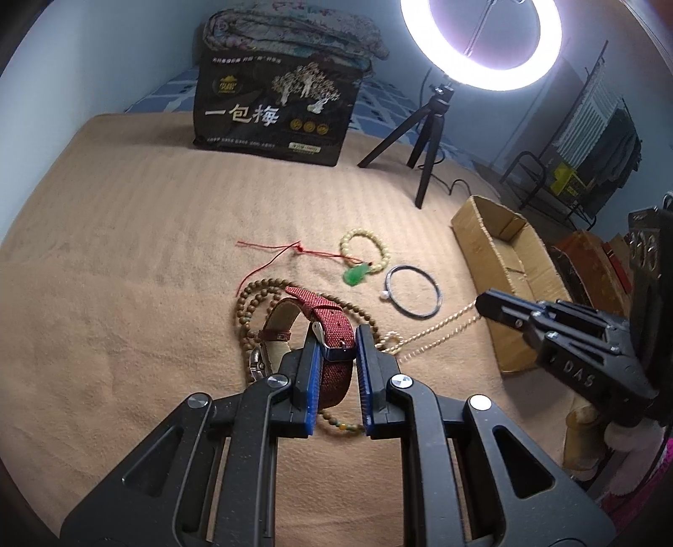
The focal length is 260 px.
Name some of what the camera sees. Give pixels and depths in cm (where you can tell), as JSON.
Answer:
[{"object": "red-strapped watch", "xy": [324, 320], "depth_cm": 11.0}, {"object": "black printed bag", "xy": [274, 110], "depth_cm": 32.3}, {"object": "ring light tripod", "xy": [425, 139]}, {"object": "blanket", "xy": [126, 253], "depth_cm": 19.9}]

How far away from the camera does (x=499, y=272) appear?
26.8 centimetres

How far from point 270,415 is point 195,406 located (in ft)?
0.079

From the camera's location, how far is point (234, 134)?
0.334 m

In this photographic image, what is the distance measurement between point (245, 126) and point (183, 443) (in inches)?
15.43

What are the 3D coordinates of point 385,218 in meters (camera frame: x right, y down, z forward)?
(0.066, -0.065, 0.352)

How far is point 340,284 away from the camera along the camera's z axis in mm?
261

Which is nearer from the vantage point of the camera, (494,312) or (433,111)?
(494,312)

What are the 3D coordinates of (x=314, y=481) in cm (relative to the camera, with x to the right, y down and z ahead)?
(-1.7, 16.1, 14.2)

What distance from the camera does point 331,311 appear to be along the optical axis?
117mm

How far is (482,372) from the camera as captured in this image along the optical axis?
0.242m

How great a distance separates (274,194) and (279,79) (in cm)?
17.3

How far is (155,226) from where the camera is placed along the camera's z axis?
229mm

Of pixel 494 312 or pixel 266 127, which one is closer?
pixel 494 312

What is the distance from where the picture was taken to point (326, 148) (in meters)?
0.371

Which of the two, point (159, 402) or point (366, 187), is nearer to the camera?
point (159, 402)

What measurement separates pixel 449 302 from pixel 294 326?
18.6cm

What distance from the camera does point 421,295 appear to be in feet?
0.931
